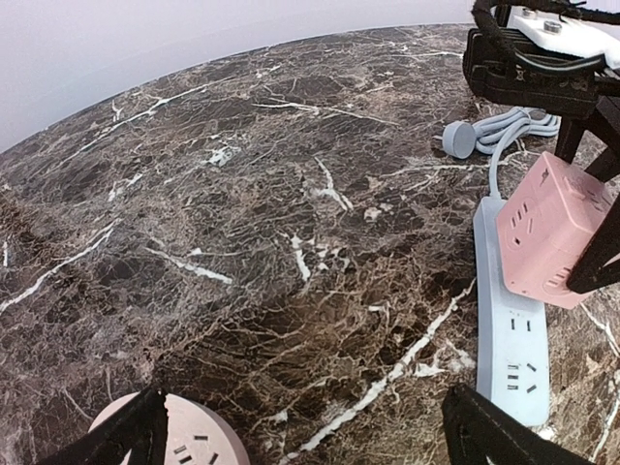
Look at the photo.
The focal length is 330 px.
What is the forward (approach-axis) distance from the jaw tips to the pink cube socket (centimetres)?
Answer: 6.1
For alignment with the pink cube socket, how should the TCP move across and up or down in its own frame (centimetres)? Positive means right and down.
Answer: (+11.8, -4.0)
